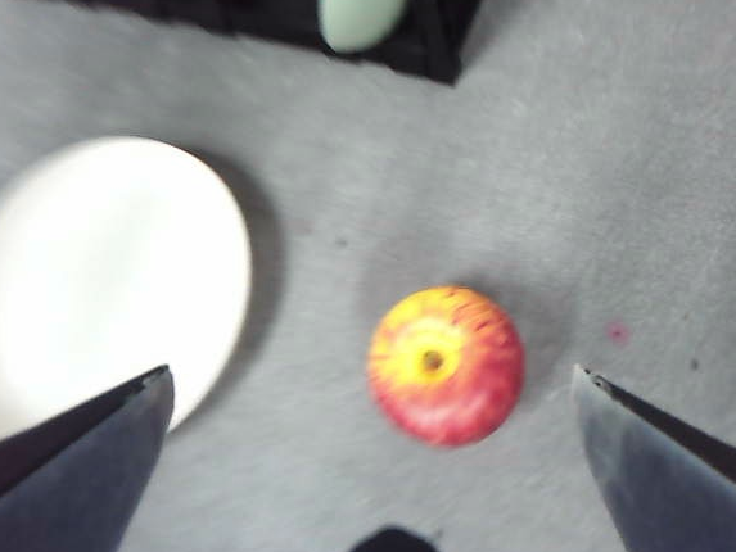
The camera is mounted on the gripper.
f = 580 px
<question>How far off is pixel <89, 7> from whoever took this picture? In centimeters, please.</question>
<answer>45.2 centimeters</answer>
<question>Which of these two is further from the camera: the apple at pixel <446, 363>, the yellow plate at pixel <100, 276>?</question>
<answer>the yellow plate</answer>
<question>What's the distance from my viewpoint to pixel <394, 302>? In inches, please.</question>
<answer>12.8 inches</answer>
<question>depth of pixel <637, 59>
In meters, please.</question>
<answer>0.325 meters</answer>
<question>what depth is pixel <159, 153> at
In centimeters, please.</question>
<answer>37.1 centimeters</answer>
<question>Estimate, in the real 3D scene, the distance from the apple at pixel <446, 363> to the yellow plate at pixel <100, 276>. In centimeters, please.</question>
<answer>24.6 centimeters</answer>
